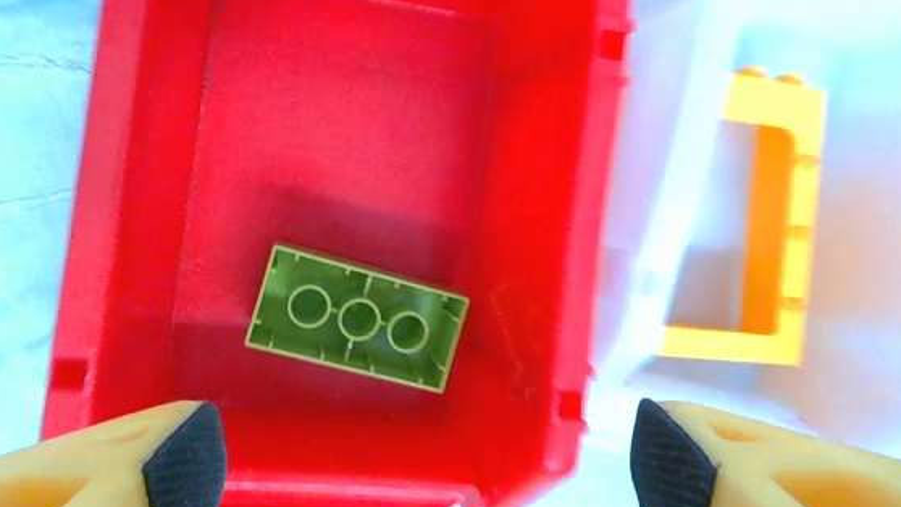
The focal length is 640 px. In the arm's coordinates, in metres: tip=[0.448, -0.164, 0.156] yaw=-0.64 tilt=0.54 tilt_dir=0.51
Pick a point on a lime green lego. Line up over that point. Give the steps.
Lime green lego: pixel (333, 314)
Where the gripper would land: (346, 324)
Gap right in the picture ≈ -0.003 m
Gap up in the picture ≈ 0.003 m
Picture right, in the arm's axes = (cos(yaw), sin(yaw)) = (cos(-0.64), sin(-0.64)) = (0.802, -0.597)
Picture up, in the arm's axes = (-sin(yaw), cos(yaw)) = (0.597, 0.802)
Move = gap right × picture right + gap up × picture up = -0.003 × (0.802, -0.597) + 0.003 × (0.597, 0.802) = (-0.001, 0.004) m
New position = tip + move = (0.448, -0.164) + (-0.001, 0.004) = (0.447, -0.160) m
Length of the move = √((-0.001)² + 0.004²) = 0.004 m
Lined up to begin with (within 0.02 m)? 0.004 < 0.02, so yes
